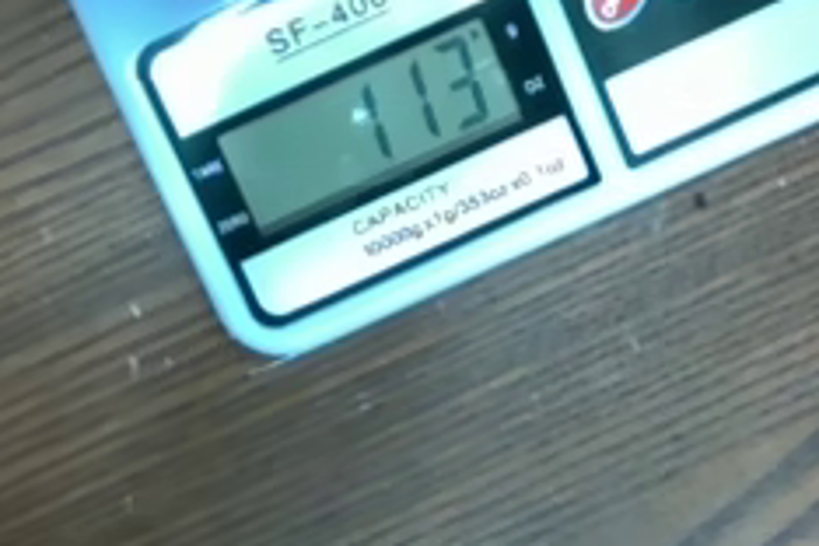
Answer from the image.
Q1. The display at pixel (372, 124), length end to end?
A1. Approximately 5.2 cm.

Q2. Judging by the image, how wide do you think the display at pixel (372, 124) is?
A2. Approximately 1.9 cm.

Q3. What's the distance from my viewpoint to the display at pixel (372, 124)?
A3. Approximately 20.6 cm.

